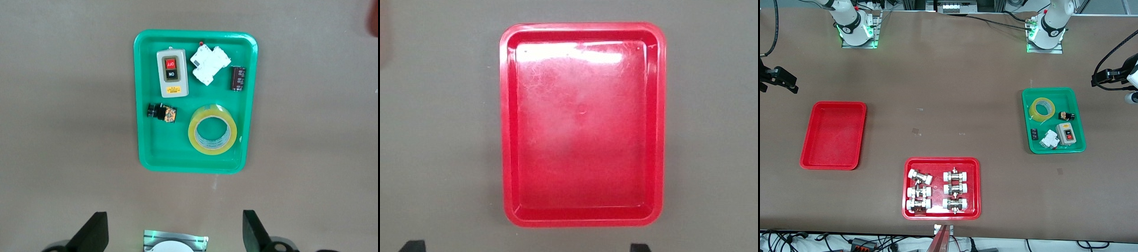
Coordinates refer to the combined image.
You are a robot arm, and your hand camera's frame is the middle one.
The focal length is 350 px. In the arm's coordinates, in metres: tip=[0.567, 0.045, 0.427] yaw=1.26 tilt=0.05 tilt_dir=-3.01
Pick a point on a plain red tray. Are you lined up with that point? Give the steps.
Plain red tray: at (582, 124)
Going straight down, the gripper lands at: (550, 140)
Offset right in the image ≈ 0.055 m
Offset up in the image ≈ 0.027 m
Image right, in the arm's axes = (cos(yaw), sin(yaw)) = (cos(1.26), sin(1.26)) = (0.306, 0.952)
Image up, in the arm's axes = (-sin(yaw), cos(yaw)) = (-0.952, 0.306)
Move = offset right × image right + offset up × image up = 0.055 × (0.306, 0.952) + 0.027 × (-0.952, 0.306) = (-0.009, 0.061) m
Goal = tip + move = (0.567, 0.045) + (-0.009, 0.061) = (0.558, 0.106) m
Length of the move = √((-0.009)² + 0.061²) = 0.062 m
Lined up (within 0.02 m)? 0.062 ≥ 0.02, so no
